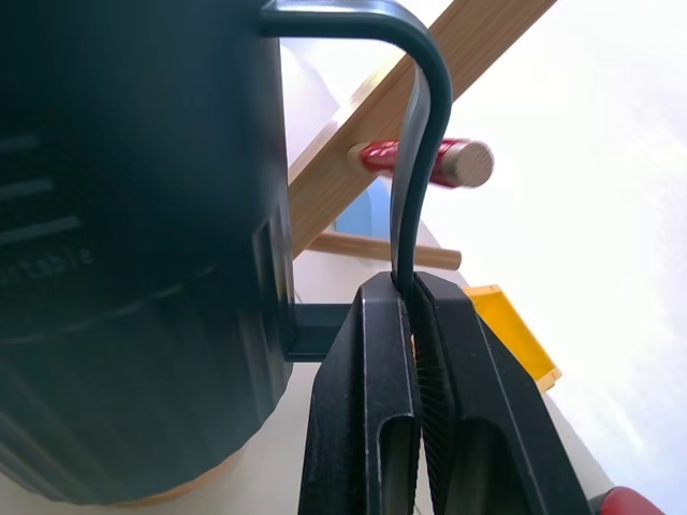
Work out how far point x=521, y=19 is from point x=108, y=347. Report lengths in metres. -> ~0.154 m
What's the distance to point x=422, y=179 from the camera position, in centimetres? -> 7.4 cm, roughly.
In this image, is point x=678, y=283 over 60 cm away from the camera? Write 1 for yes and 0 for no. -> 0
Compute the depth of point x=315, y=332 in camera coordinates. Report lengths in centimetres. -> Its depth is about 10.6 cm.
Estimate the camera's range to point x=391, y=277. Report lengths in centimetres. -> I'd say 9.2 cm.
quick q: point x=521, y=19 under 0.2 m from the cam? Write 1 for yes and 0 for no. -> 1
